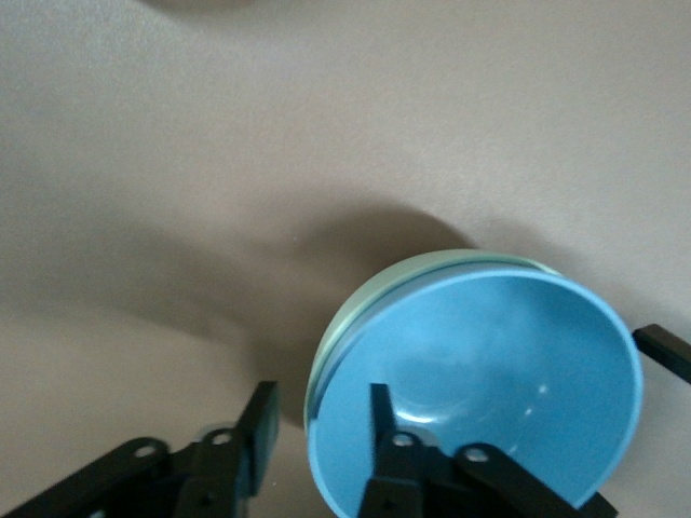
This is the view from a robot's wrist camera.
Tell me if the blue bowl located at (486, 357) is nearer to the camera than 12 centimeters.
No.
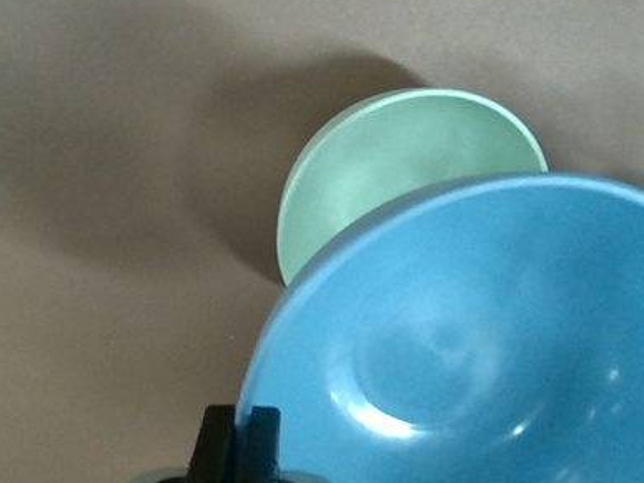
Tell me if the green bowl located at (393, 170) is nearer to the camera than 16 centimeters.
No.
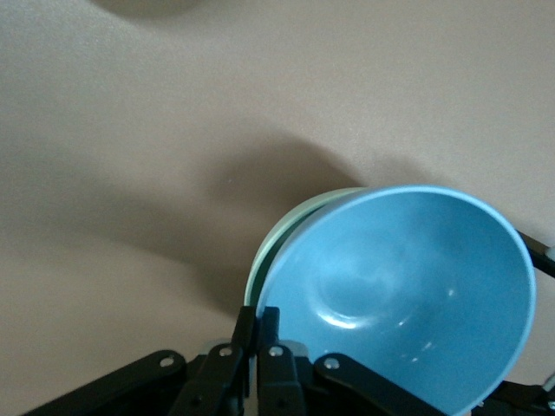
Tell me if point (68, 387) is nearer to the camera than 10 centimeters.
No.
